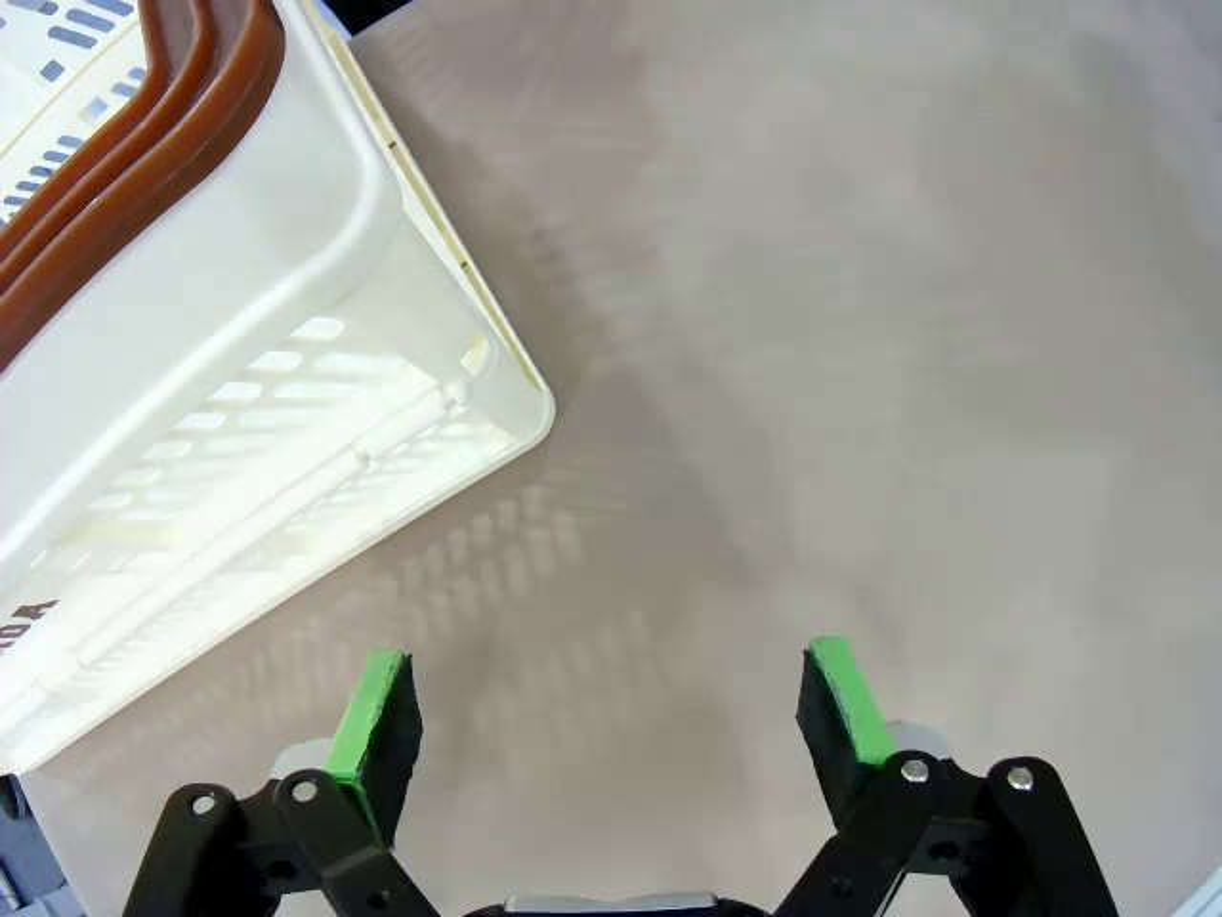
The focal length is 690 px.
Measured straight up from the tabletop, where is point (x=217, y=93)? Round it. approx. 20 cm
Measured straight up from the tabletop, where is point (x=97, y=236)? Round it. approx. 20 cm
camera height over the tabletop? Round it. approx. 25 cm
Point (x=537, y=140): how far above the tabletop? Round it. approx. 0 cm
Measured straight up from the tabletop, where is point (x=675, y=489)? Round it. approx. 0 cm
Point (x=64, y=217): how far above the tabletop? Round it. approx. 20 cm
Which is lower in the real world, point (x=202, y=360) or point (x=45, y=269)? point (x=202, y=360)
